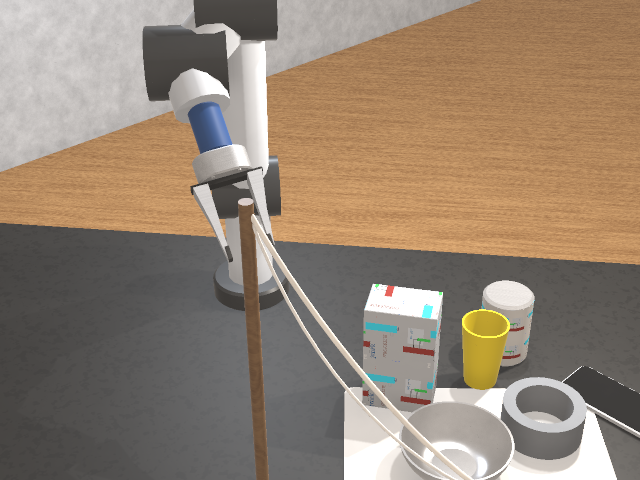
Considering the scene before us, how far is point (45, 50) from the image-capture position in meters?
3.337

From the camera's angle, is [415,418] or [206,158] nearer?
[206,158]

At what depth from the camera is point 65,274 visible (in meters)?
1.576

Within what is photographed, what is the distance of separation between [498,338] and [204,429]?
423 mm

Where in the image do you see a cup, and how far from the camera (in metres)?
(483, 348), 1.254 metres

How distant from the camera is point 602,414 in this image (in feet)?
4.091

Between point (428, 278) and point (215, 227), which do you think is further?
point (428, 278)

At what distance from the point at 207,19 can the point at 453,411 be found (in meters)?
0.606

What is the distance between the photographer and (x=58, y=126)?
3495 millimetres

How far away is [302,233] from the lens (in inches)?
117.36

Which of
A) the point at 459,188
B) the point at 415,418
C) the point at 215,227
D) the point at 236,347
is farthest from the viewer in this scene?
the point at 459,188

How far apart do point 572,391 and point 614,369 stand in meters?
0.150

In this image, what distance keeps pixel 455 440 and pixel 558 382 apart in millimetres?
167

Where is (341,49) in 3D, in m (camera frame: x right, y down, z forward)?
(0.107, -0.947, 4.493)

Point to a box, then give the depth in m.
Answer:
(401, 346), 1.208 m

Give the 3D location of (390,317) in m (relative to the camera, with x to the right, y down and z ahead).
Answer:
(0.093, 0.102, 1.188)

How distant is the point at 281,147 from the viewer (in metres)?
3.544

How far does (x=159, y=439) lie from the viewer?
122.5 cm

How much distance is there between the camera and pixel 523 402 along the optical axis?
1247mm
